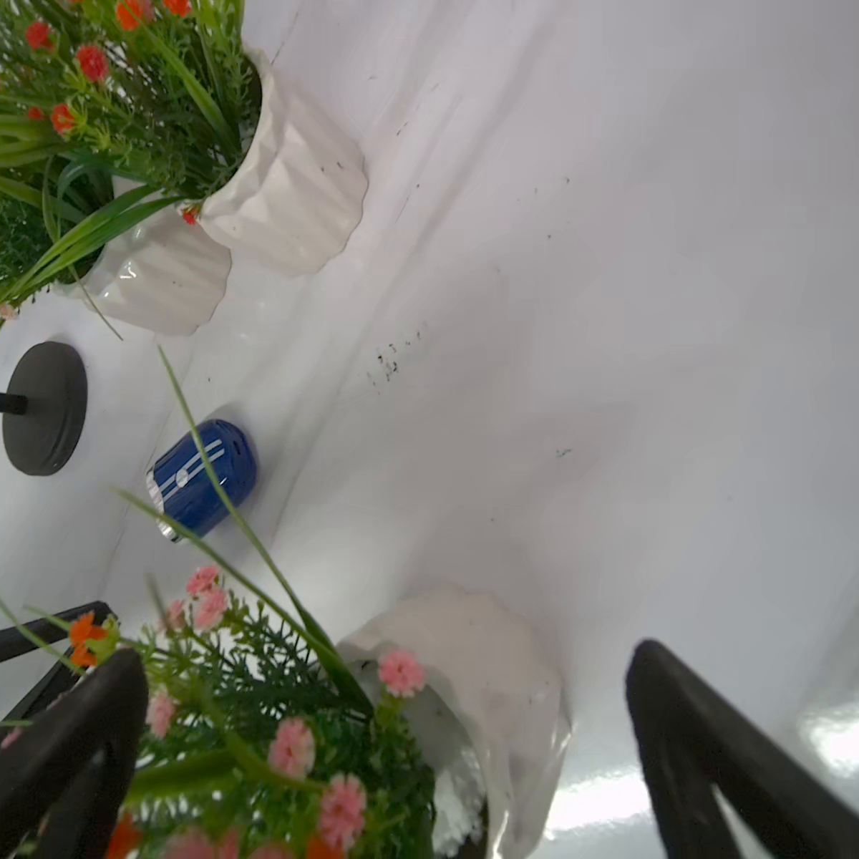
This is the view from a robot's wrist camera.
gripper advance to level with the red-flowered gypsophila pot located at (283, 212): 7.9in
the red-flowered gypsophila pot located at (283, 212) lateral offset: left: 2.0in
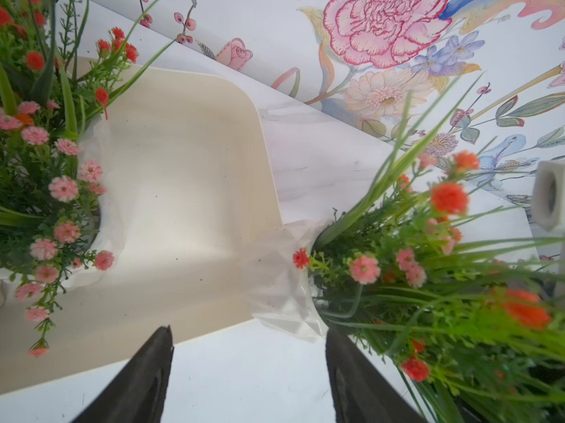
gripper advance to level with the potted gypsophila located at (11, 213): 1.8in
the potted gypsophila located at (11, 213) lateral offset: left: 4.9in
